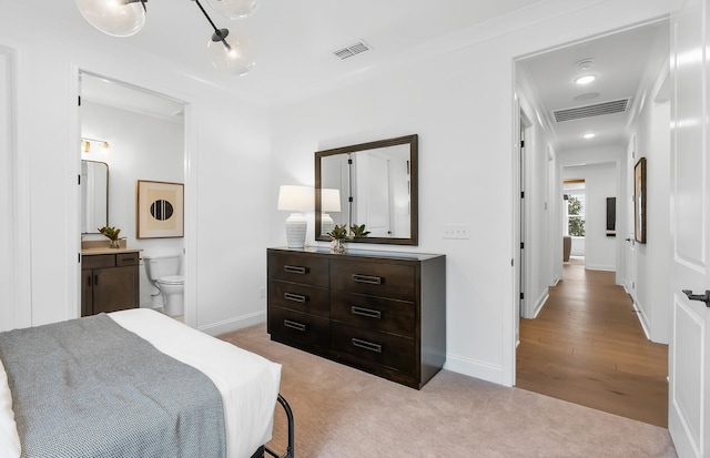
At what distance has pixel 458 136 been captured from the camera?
8.91 ft

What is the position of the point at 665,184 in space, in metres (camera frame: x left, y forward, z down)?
(-2.88, 3.26, -0.41)

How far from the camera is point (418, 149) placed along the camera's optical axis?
293cm

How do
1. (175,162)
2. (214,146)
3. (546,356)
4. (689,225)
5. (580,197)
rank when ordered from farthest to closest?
(580,197) > (175,162) > (214,146) > (546,356) > (689,225)

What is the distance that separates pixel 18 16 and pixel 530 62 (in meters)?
3.92

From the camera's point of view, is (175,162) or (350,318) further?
(175,162)

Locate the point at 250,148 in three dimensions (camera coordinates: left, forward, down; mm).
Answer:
(1178, 3941, -910)

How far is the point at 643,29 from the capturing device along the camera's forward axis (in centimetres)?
251

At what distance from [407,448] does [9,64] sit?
350 centimetres

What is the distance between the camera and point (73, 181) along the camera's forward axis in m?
2.63

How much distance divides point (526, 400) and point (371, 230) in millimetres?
1761

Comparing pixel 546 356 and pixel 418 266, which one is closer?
pixel 418 266

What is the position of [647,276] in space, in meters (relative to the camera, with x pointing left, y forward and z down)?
(-3.18, 3.81, 0.52)

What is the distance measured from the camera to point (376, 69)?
10.4 feet

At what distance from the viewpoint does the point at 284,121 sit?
13.0ft

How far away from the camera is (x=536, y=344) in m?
3.36

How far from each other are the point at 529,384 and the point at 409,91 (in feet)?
8.09

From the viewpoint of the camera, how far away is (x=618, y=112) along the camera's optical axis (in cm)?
461

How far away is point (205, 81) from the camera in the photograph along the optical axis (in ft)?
11.5

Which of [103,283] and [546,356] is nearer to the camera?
[546,356]

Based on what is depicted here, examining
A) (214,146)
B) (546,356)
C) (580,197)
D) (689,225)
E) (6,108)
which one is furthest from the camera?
(580,197)

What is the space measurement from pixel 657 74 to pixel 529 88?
40.6 inches

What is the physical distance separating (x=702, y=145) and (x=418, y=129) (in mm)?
1824
